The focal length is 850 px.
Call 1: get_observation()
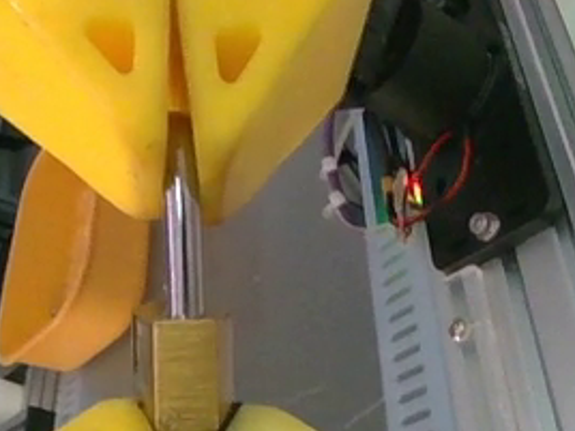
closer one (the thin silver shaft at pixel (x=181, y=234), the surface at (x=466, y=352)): the thin silver shaft at pixel (x=181, y=234)
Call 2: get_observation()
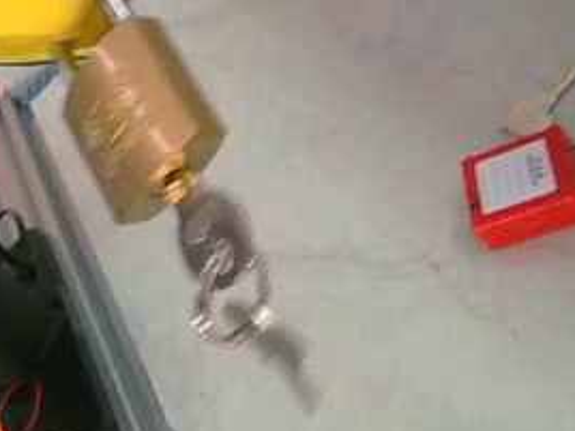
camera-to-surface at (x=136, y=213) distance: 13 cm
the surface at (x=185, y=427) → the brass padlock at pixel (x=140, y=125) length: 32 cm
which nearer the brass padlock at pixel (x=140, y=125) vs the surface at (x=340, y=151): the brass padlock at pixel (x=140, y=125)
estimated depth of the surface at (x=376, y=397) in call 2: 37 cm
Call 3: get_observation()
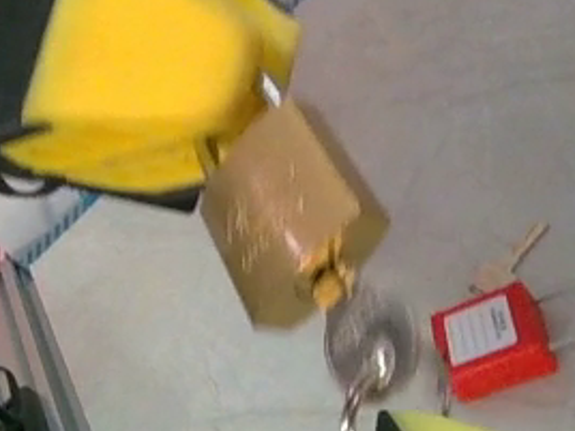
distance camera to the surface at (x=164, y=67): 13 cm
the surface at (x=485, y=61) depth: 55 cm
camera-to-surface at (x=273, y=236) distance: 12 cm
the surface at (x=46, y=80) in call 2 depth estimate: 75 cm
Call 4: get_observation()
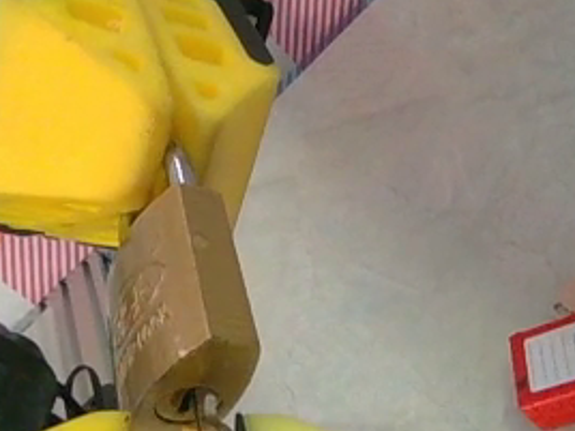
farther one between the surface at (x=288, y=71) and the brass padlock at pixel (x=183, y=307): the surface at (x=288, y=71)
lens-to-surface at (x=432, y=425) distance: 42 cm
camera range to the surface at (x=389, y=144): 59 cm
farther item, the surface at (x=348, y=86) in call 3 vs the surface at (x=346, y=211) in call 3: the surface at (x=348, y=86) in call 3
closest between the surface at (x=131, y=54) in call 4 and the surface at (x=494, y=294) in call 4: the surface at (x=131, y=54) in call 4
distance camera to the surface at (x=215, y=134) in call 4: 12 cm
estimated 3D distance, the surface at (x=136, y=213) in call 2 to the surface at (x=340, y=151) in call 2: 34 cm
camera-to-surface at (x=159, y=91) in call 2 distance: 12 cm
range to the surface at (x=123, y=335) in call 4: 10 cm
